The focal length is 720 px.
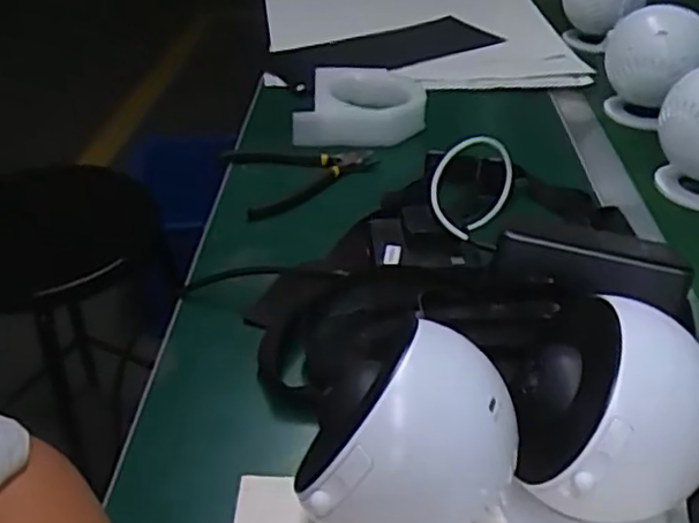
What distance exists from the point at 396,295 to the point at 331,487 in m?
0.214

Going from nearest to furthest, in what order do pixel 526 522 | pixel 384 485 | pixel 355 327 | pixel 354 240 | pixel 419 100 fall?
1. pixel 384 485
2. pixel 526 522
3. pixel 355 327
4. pixel 354 240
5. pixel 419 100

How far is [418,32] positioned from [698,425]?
2.666 feet

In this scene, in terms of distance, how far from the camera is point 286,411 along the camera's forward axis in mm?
445

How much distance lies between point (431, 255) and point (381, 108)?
10.45 inches

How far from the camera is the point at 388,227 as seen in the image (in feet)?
1.797

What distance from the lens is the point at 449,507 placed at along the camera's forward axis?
304 mm

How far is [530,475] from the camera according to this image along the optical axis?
337 millimetres

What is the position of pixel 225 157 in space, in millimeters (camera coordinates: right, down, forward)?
(-124, -105, 723)

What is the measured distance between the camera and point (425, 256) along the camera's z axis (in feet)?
1.686

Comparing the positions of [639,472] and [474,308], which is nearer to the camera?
[639,472]

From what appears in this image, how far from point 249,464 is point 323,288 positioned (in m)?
0.152

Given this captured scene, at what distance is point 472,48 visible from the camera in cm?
97.3

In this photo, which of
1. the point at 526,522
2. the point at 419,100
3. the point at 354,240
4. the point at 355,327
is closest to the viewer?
the point at 526,522

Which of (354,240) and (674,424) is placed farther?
(354,240)

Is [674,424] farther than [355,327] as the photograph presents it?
No

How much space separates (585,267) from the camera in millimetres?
486

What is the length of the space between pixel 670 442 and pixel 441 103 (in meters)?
0.615

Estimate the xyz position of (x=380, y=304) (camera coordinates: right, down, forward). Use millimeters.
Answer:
(21, 30, 496)

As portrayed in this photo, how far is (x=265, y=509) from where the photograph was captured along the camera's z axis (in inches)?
15.21

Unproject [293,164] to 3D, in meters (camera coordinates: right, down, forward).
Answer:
(-0.055, -0.095, 0.705)

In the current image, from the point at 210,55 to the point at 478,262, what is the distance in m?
0.510

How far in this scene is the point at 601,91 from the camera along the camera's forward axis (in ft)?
2.804
